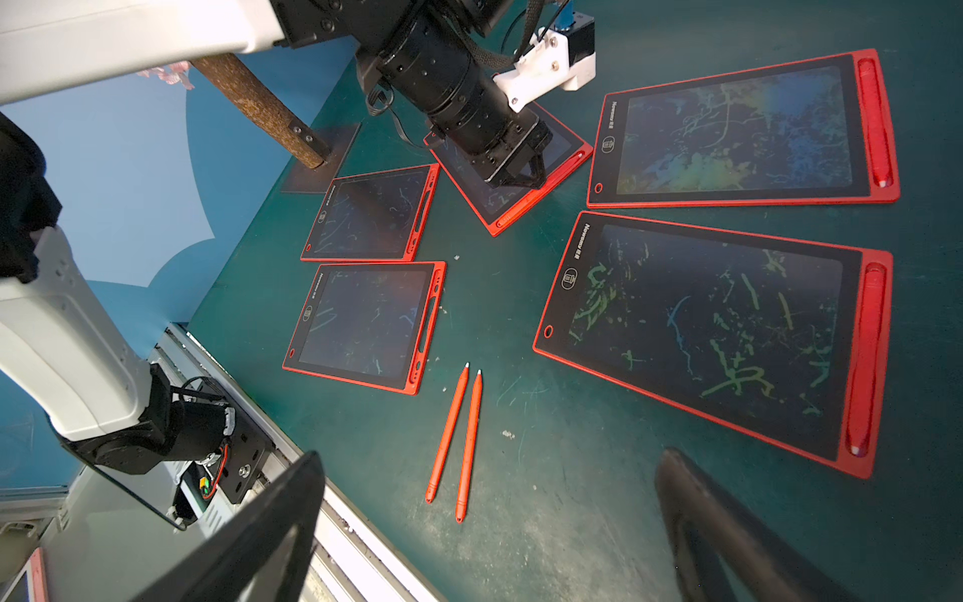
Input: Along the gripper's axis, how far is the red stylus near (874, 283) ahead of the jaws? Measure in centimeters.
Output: Approx. 14.9 centimeters.
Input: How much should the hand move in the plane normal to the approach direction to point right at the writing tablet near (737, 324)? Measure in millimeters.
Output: Move 194 millimeters to the right and 55 millimeters down.
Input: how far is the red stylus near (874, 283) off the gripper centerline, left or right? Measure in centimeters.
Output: About 27.1 centimeters to the right.
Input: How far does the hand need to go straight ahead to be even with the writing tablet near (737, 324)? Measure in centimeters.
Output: Still 15.7 centimeters.
